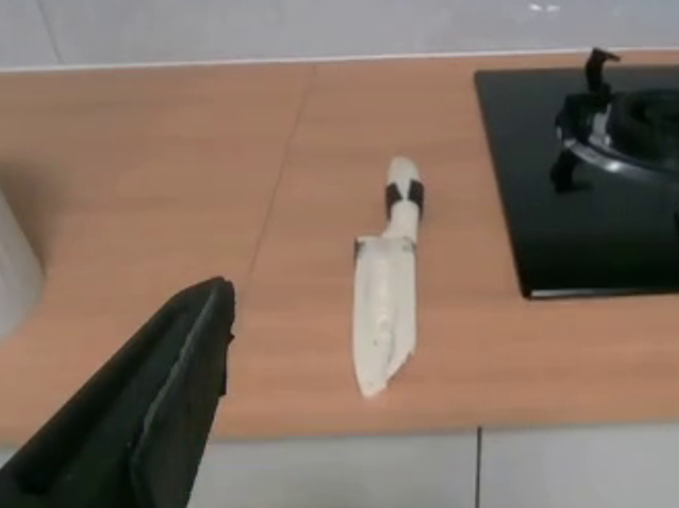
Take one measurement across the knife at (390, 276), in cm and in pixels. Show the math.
Real span: about 4.2 cm
Opposite edges: (355, 275), (417, 278)
Span in the image = sqrt((417 - 355)^2 + (278 - 275)^2) = 62 px
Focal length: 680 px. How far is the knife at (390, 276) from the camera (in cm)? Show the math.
Depth = focal length * real span / span in the image = 680 * 4.2 / 62 = 46.1 cm
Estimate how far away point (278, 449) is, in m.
0.438
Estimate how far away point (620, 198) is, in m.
0.534
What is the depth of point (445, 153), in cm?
59.4
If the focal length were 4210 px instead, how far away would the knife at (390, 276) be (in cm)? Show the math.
Depth = focal length * real span / span in the image = 4210 * 4.2 / 62 = 285.2 cm
